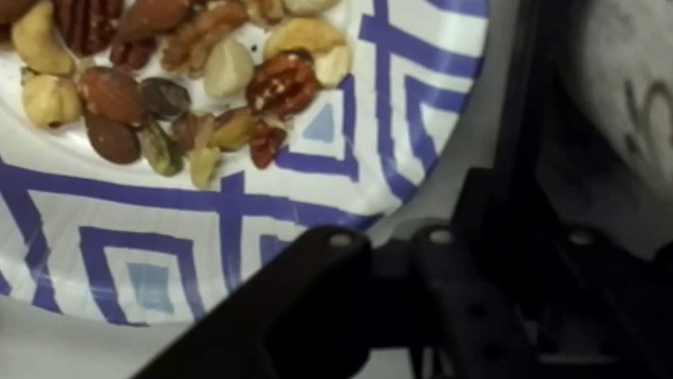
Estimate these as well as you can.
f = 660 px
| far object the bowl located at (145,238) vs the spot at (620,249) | the bowl located at (145,238) |
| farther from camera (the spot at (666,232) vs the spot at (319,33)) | the spot at (666,232) |
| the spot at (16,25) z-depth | 6.3 in |
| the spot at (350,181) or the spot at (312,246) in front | the spot at (312,246) |
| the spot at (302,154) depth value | 6.8 in |
